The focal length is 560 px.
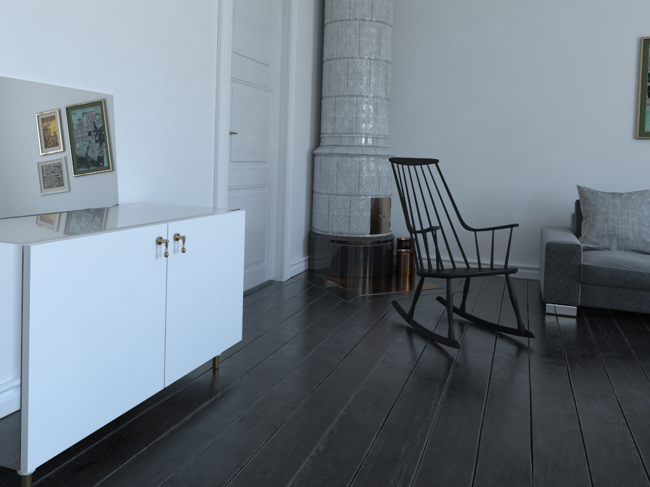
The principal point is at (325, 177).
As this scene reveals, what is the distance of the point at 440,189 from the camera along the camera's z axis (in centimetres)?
504

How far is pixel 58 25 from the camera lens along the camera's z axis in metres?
2.23

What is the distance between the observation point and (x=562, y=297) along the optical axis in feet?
11.9

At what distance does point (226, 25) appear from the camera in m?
3.41

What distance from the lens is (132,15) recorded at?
8.66 feet

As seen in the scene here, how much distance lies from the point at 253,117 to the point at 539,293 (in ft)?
8.32

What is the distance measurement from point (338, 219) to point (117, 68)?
8.19ft

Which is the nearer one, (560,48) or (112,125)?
(112,125)

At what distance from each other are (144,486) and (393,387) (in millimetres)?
1140

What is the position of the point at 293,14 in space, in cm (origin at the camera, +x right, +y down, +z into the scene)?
(-25, -127, 436)

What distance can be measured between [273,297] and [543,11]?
3.24 meters

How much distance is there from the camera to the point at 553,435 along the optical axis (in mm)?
2038

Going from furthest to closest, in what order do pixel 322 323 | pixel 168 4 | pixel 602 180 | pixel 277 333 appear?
pixel 602 180, pixel 322 323, pixel 277 333, pixel 168 4

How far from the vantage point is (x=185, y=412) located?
2127mm

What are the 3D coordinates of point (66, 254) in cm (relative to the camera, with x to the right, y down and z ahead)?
(-73, 22, 159)

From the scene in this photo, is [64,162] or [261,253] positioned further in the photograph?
[261,253]

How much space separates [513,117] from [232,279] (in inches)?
127

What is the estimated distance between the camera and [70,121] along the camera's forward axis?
228cm

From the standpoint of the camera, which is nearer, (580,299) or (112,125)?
(112,125)

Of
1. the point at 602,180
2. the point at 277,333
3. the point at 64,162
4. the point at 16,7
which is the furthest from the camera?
the point at 602,180

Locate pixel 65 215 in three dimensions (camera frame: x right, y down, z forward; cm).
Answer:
(-282, 42, 607)

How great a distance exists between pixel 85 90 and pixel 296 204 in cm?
249

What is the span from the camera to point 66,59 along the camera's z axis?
2.28 m
